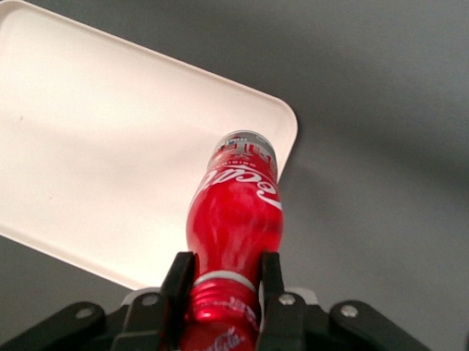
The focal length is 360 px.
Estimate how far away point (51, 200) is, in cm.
41.8
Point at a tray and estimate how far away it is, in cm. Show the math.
Pixel: (85, 133)
Edge pixels: (70, 263), (151, 50)
Size in pixels = √((151 - 70)² + (263 - 50)²) = 228 px
True size ≈ 26.8 cm
Distance from the camera = focal length · true size / size in pixels = 360 · 26.8 / 228 = 42.3 cm
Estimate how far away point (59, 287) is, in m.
0.424
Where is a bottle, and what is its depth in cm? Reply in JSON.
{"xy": [235, 223], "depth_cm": 15.4}
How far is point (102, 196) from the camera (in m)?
0.416
